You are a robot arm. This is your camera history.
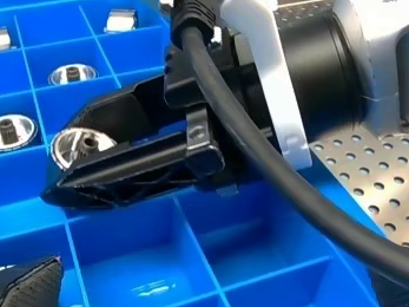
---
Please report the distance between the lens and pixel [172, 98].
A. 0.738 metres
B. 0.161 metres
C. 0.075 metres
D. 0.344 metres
B
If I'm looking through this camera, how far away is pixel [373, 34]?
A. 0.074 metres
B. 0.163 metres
B
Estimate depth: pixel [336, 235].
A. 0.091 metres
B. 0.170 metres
A
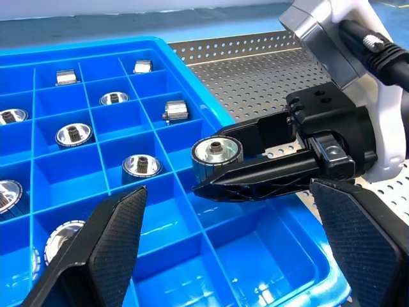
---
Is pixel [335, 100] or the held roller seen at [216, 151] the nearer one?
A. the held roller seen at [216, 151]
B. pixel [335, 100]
B
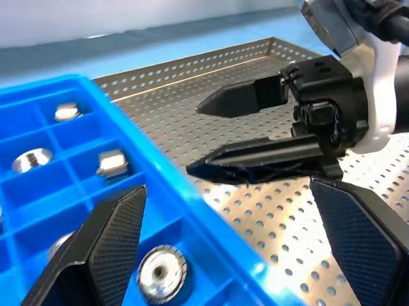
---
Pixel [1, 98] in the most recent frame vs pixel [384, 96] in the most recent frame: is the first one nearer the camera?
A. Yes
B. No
B
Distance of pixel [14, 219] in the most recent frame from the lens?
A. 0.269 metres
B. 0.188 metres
B
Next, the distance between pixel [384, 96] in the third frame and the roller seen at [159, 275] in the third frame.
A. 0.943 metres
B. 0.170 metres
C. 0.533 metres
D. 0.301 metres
B
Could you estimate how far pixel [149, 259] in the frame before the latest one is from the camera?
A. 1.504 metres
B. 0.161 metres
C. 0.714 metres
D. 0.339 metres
B
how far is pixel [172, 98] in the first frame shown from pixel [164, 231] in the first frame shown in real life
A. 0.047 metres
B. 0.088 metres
B
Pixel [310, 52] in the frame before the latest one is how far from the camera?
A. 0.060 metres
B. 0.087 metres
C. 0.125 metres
C
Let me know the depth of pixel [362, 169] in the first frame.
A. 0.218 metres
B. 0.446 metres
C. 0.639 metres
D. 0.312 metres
D
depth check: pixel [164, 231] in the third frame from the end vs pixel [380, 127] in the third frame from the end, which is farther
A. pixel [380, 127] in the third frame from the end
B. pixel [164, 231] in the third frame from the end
B
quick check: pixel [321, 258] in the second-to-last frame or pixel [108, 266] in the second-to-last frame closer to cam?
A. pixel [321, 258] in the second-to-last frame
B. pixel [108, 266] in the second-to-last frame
B
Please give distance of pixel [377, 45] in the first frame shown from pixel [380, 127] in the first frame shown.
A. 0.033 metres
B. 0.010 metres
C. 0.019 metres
A
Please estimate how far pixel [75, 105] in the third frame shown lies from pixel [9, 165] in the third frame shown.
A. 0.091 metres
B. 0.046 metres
A
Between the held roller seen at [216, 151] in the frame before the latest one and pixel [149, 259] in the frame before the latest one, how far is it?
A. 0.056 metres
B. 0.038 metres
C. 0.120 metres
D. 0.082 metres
D
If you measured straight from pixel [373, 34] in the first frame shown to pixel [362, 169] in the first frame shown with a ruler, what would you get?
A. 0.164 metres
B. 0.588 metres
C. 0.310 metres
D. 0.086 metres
A
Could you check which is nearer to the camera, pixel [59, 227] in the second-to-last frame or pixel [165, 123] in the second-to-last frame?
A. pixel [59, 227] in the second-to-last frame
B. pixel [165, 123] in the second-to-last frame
A
